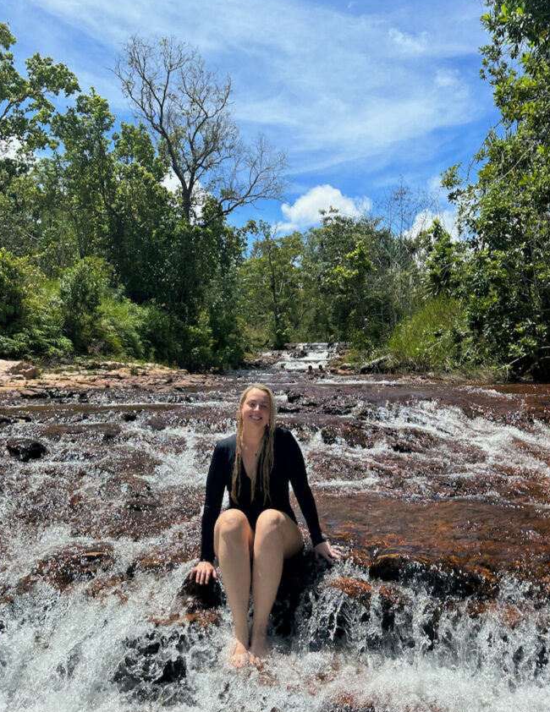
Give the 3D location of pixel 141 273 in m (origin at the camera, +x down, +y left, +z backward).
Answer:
(-3.51, 5.66, -20.70)

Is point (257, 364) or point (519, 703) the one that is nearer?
point (519, 703)

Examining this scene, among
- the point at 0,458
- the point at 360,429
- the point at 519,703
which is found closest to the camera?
the point at 519,703

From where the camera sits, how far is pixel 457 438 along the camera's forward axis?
622 cm

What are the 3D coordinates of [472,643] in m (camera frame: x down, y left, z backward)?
(1.40, -0.96, -2.47)

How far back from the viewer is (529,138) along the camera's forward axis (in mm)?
10496

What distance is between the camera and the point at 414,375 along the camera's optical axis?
13.4m

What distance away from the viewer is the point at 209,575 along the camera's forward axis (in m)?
2.76

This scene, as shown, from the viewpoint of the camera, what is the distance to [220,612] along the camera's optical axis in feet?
8.94

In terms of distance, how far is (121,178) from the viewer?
2116 centimetres

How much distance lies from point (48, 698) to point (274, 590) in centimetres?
116

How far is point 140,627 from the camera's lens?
259cm

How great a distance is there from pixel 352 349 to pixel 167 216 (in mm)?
9915

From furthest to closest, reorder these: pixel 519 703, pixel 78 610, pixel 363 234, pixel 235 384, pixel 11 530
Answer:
pixel 363 234 → pixel 235 384 → pixel 11 530 → pixel 78 610 → pixel 519 703

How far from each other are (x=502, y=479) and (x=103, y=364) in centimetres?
1093

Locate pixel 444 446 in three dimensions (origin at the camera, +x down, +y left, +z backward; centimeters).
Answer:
(104, -196, -584)

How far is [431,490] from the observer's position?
4.22 m

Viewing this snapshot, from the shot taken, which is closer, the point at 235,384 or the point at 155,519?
the point at 155,519

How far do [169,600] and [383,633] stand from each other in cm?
115

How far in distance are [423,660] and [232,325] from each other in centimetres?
2000

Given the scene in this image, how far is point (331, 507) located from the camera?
3841mm

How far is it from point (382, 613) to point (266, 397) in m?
1.29

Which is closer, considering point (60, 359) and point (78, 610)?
point (78, 610)
